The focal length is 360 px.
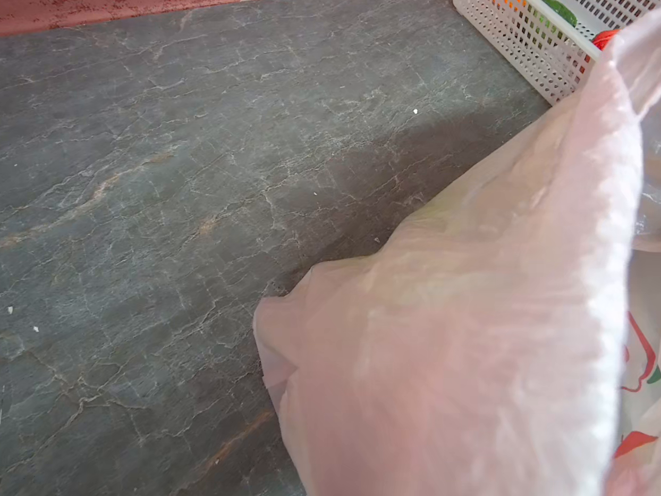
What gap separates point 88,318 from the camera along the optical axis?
32.1cm

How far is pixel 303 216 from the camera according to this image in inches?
14.26

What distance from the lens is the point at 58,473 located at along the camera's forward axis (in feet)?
0.902

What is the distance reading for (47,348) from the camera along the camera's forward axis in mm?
311

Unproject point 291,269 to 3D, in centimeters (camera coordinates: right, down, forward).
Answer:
(-3.3, 1.7, 33.7)

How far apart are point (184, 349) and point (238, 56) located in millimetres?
350

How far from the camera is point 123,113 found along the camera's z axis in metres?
0.424

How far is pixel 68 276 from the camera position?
0.338 metres

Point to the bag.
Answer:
(473, 344)

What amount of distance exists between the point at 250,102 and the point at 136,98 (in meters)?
0.129

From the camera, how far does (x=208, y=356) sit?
0.306m

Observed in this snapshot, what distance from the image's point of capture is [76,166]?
0.391 m

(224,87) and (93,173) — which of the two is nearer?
(93,173)

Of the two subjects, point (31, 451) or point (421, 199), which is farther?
point (421, 199)

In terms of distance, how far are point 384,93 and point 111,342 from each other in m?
0.373

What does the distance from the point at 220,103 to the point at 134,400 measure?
29.9 cm

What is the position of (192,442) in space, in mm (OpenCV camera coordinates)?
(-96, 128, 280)

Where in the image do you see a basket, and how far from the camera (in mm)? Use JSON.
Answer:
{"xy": [517, 24], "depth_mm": 423}

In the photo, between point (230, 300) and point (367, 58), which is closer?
point (230, 300)
